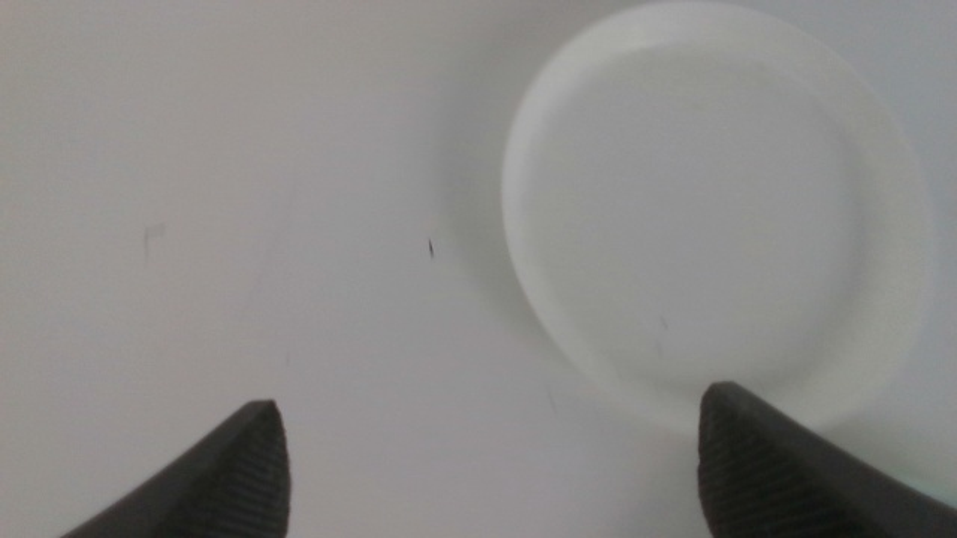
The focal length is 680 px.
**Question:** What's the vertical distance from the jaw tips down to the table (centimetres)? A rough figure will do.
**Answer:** Approx. 16 cm.

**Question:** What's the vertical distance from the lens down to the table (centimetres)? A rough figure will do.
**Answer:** Approx. 28 cm.

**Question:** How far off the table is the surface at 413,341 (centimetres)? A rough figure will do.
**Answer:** Approx. 0 cm.

